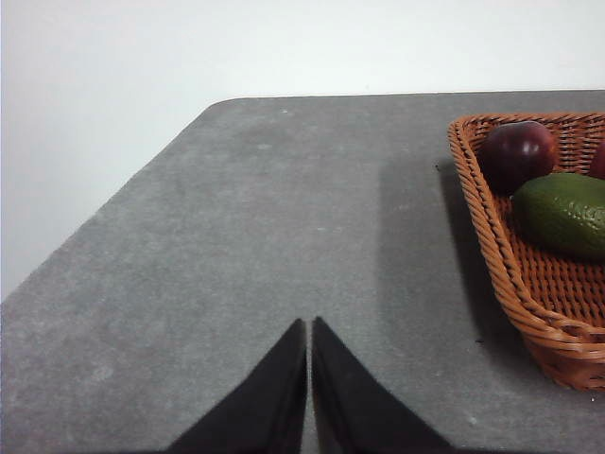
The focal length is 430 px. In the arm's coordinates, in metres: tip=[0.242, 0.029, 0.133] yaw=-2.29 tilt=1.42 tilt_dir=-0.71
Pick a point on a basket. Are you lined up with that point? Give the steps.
Basket: at (491, 236)
Spot straight below the gripper: below the picture
Offset right in the picture ~ 0.099 m
Offset up in the picture ~ 0.122 m
Picture right, in the arm's axes = (cos(yaw), sin(yaw)) = (cos(-2.29), sin(-2.29)) = (-0.659, -0.752)
Picture up, in the arm's axes = (-sin(yaw), cos(yaw)) = (0.752, -0.659)
Move = offset right * picture right + offset up * picture up = 0.099 * (-0.659, -0.752) + 0.122 * (0.752, -0.659) = (0.027, -0.155) m
New position = tip + move = (0.242, 0.029) + (0.027, -0.155) = (0.269, -0.126) m
Length of the move = sqrt(0.027**2 + (-0.155)**2) = 0.157 m
Lined up (within 0.02 m)? 0.157 >= 0.02, so no
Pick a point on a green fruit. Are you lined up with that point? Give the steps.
Green fruit: at (565, 213)
Spot straight below the gripper: below the picture
Offset right in the picture ~ 0.163 m
Offset up in the picture ~ 0.159 m
Picture right, in the arm's axes = (cos(yaw), sin(yaw)) = (cos(-2.29), sin(-2.29)) = (-0.659, -0.752)
Picture up, in the arm's axes = (-sin(yaw), cos(yaw)) = (0.752, -0.659)
Move = offset right * picture right + offset up * picture up = 0.163 * (-0.659, -0.752) + 0.159 * (0.752, -0.659) = (0.012, -0.227) m
New position = tip + move = (0.242, 0.029) + (0.012, -0.227) = (0.254, -0.198) m
Length of the move = sqrt(0.012**2 + (-0.227)**2) = 0.227 m
Lined up (within 0.02 m)? 0.227 >= 0.02, so no
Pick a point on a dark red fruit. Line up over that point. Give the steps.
Dark red fruit: at (517, 154)
Spot straight below the gripper: below the picture
Offset right in the picture ~ 0.166 m
Offset up in the picture ~ 0.245 m
Picture right, in the arm's axes = (cos(yaw), sin(yaw)) = (cos(-2.29), sin(-2.29)) = (-0.659, -0.752)
Picture up, in the arm's axes = (-sin(yaw), cos(yaw)) = (0.752, -0.659)
Move = offset right * picture right + offset up * picture up = 0.166 * (-0.659, -0.752) + 0.245 * (0.752, -0.659) = (0.075, -0.286) m
New position = tip + move = (0.242, 0.029) + (0.075, -0.286) = (0.317, -0.257) m
Length of the move = sqrt(0.075**2 + (-0.286)**2) = 0.296 m
Lined up already (within 0.02 m)? 0.296 >= 0.02, so no
